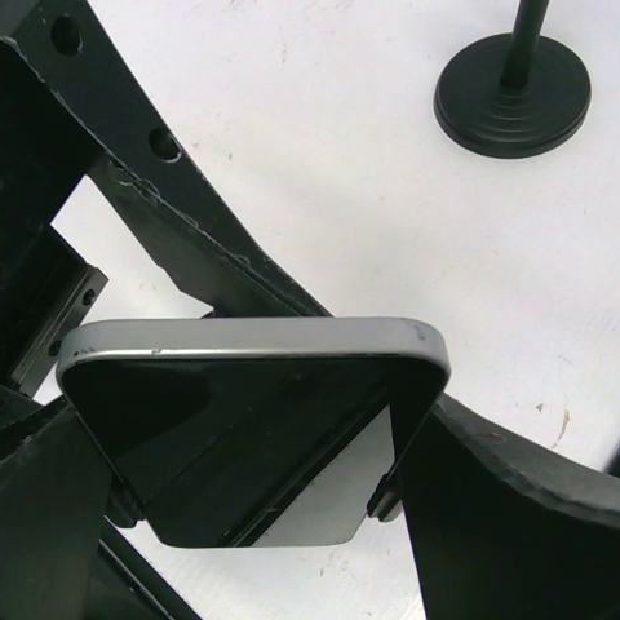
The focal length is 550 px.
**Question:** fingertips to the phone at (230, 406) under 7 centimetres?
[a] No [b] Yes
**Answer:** [b] Yes

